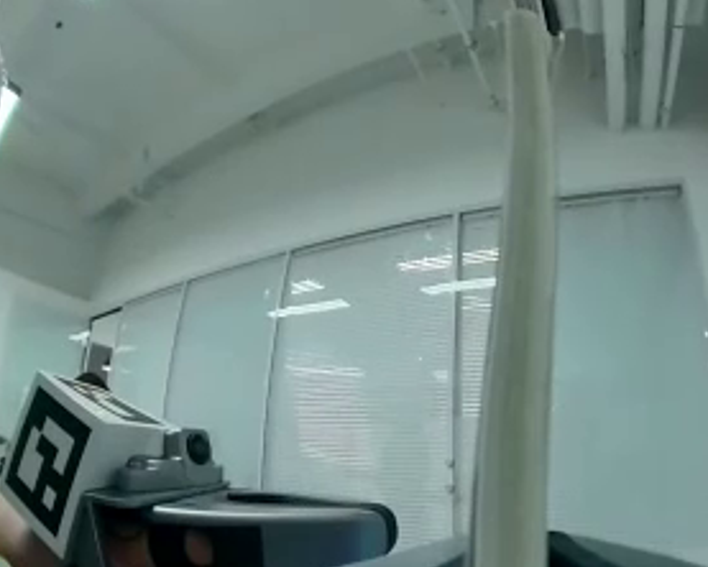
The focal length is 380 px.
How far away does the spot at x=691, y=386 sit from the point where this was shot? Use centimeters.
Somewhere near 102.5cm.
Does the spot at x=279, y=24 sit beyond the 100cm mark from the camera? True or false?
True.
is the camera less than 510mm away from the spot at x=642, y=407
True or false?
False.
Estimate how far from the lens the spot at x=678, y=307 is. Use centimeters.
The spot at x=678, y=307 sits about 117.1cm away.
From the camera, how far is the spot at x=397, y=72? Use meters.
Roughly 2.752m from the viewpoint.
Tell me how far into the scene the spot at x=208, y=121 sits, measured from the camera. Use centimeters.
The spot at x=208, y=121 sits about 329.9cm away.
